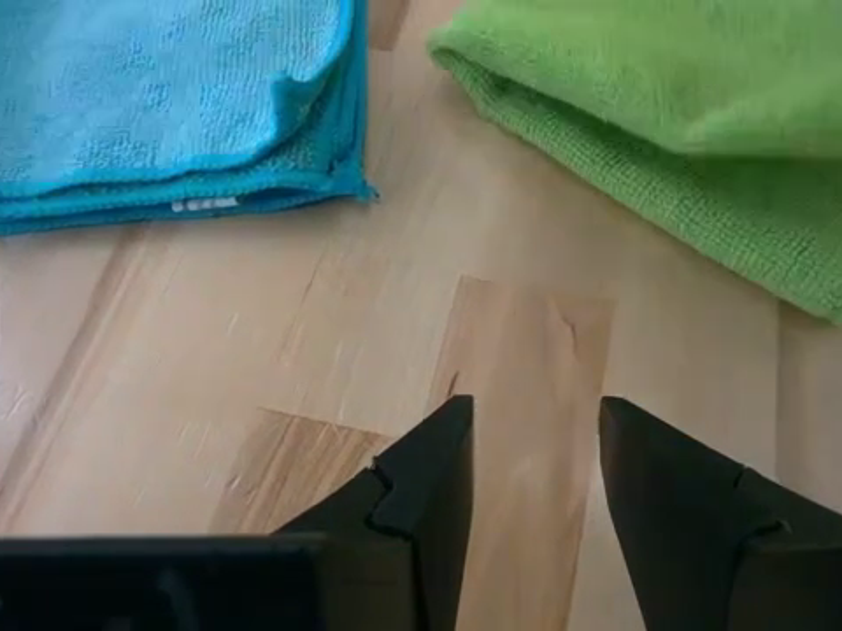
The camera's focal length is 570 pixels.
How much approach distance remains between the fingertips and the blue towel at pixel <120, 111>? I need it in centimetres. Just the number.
8.9
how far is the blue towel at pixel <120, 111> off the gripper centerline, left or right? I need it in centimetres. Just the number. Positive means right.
-12.3
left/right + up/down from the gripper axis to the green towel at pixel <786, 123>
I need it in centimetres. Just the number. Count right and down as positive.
5.4, -5.4
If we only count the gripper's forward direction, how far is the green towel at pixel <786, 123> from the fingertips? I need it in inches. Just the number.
1.3
